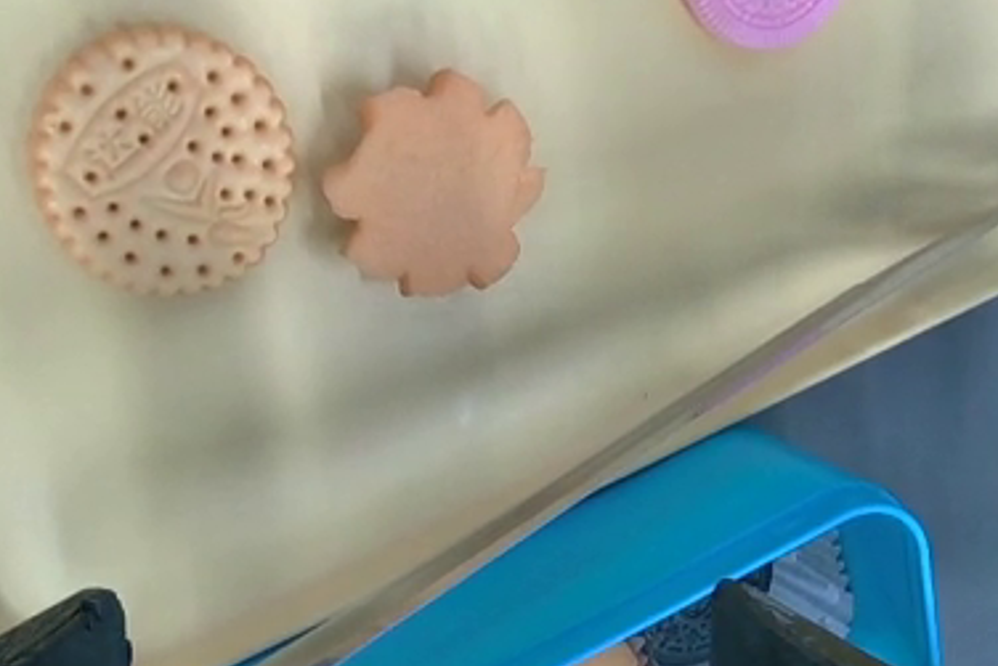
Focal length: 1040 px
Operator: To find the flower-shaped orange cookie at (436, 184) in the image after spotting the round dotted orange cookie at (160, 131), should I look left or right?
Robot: Right.
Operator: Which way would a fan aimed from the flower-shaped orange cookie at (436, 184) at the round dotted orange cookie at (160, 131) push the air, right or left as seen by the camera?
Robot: Left.
